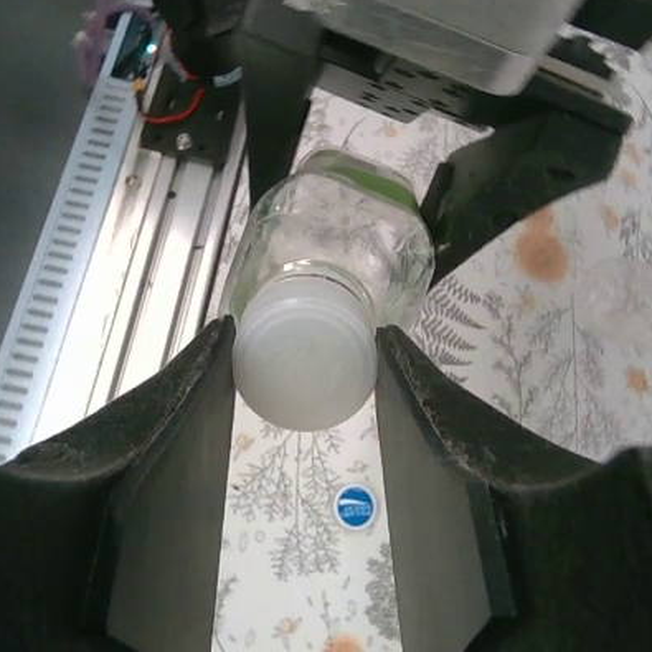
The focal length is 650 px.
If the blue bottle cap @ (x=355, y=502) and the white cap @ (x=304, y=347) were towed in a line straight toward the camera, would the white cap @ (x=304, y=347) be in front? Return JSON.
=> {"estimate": "yes"}
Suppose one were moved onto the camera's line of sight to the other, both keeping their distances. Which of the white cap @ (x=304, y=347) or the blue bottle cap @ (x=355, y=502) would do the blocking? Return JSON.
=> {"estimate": "the white cap"}
